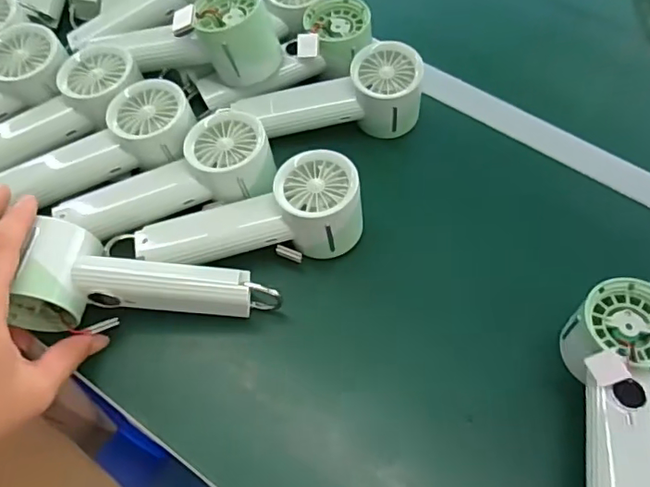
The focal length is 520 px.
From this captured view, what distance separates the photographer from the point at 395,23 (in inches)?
45.38

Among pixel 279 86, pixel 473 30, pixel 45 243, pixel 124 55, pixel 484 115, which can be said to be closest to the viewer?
pixel 45 243

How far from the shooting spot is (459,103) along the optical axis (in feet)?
1.902

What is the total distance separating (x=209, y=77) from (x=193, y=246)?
18.3cm

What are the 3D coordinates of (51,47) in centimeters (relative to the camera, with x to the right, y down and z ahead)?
(-23.2, -16.7, 45.2)

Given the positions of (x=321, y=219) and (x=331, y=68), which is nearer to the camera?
(x=321, y=219)

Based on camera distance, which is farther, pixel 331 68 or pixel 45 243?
pixel 331 68

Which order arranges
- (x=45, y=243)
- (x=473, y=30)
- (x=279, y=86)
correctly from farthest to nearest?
(x=473, y=30)
(x=279, y=86)
(x=45, y=243)

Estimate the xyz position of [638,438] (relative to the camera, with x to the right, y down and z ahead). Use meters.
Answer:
(0.195, 0.121, 0.313)

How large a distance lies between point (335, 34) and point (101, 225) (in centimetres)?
27.5

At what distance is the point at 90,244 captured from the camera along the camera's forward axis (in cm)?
38.3

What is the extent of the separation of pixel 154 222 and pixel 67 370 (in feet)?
0.413

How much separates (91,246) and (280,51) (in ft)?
0.804

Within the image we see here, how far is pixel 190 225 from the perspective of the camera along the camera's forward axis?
40.8cm

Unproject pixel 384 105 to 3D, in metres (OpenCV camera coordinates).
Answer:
(0.052, -0.121, 0.453)

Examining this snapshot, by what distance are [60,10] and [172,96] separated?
0.228 metres

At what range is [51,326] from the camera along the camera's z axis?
0.385 meters

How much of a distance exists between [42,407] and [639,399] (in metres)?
0.367

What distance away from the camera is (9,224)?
0.339 metres

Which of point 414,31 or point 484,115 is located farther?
point 414,31

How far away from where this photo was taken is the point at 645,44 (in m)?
1.361

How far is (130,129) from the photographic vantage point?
41.8 cm

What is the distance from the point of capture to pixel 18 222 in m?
0.342
